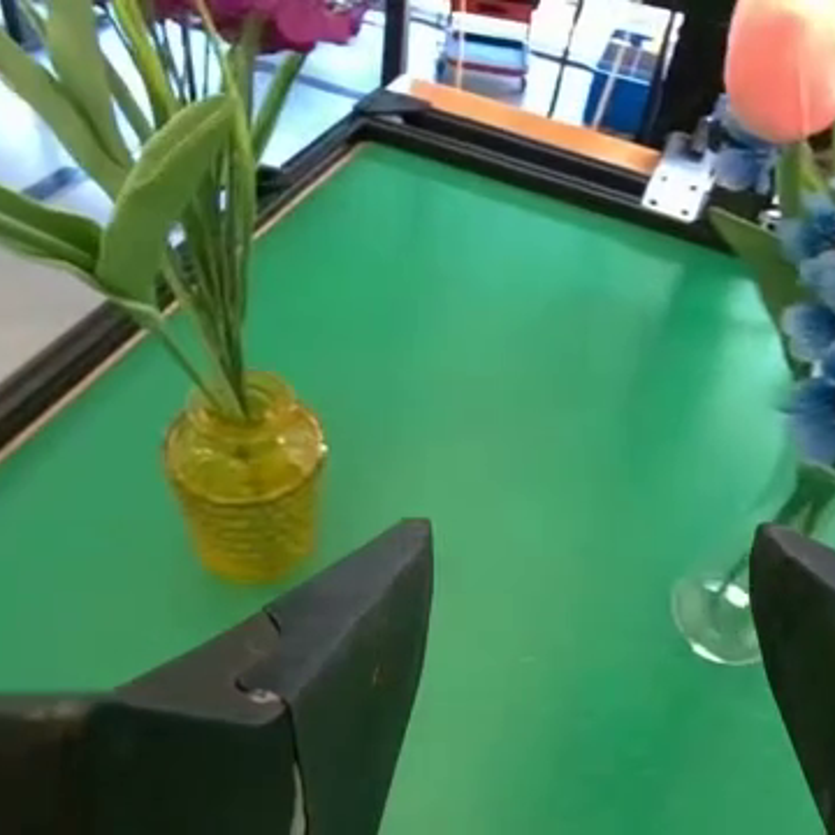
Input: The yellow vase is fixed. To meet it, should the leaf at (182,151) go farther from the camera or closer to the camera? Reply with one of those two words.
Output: Farther
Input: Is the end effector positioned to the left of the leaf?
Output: No
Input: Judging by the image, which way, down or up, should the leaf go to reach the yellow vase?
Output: Down
